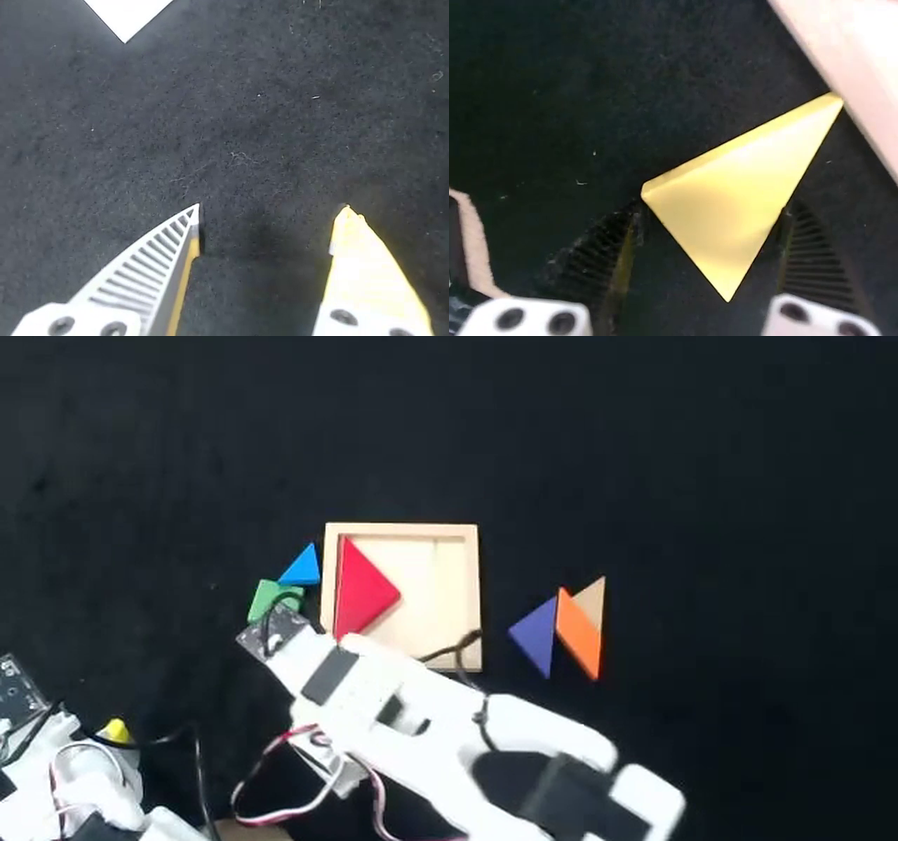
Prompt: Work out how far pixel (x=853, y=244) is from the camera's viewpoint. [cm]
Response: 13.3

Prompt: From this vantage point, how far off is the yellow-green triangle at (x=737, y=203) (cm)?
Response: 11.2

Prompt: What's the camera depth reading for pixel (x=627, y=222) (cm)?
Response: 11.0

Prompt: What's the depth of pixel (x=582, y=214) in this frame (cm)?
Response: 12.5

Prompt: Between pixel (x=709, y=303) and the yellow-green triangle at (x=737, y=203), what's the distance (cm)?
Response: 7.0

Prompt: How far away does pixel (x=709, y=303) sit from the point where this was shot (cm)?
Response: 15.6

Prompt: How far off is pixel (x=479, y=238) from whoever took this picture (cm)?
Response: 13.4

